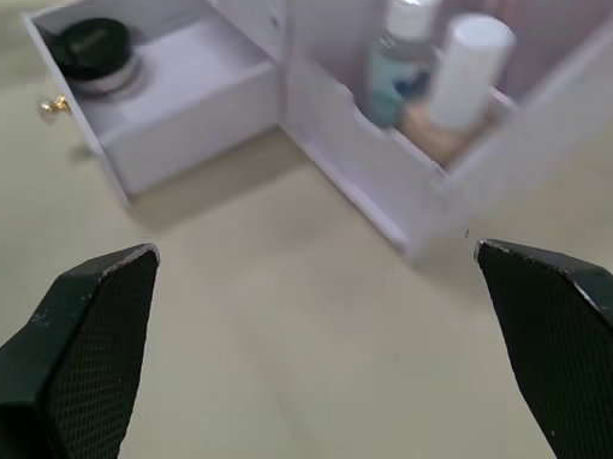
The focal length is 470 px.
Q1. The surface at [327, 55] or the surface at [134, 93]: which one is farther away from the camera?
A1. The surface at [134, 93]

Q2. Which of these is closer to the viewer: the surface at [81, 292] or the surface at [257, 69]?
A2. The surface at [81, 292]

Q3. Depth check: is the surface at [267, 132] in front of the surface at [48, 333] from the camera's point of view? (yes/no)
A3. No

Q4. Find the distance between the surface at [134, 93] and the surface at [48, 333]. [centimetres]
A4. 28.9 cm

Q5. I need to know: is the surface at [262, 260] over 20 cm from the camera? (yes/no)
A5. Yes

Q6. Using depth, how far is the surface at [262, 260] from the surface at [267, 132] (centimetres)?
A6. 10.0 cm

